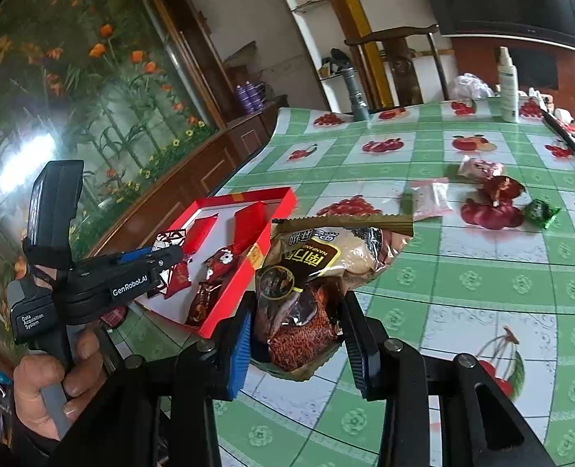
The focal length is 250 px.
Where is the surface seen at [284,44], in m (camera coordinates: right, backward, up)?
(-0.037, -1.426, 1.343)

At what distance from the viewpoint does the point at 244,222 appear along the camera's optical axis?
39.5cm

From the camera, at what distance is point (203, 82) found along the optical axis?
1.314 m

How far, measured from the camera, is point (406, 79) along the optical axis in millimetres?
906

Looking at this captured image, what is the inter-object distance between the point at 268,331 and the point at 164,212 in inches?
48.44

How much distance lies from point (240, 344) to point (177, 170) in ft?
4.282

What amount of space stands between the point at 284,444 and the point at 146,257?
19.0cm

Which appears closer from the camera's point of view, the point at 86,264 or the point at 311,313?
the point at 311,313

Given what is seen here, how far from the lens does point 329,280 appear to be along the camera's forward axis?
0.102 m

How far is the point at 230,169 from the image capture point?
5.031 feet

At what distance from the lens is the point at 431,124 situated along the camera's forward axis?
0.462 metres

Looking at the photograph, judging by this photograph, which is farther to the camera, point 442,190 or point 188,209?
point 188,209

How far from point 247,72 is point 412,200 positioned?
5.964 ft

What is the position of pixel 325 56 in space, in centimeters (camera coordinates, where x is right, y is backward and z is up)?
(23.3, -133.3, 114.6)

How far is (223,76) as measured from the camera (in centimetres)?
143.8

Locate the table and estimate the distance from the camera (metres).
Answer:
(425, 303), 0.202 metres

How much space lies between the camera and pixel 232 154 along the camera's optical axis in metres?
1.538

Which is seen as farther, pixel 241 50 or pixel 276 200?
pixel 241 50
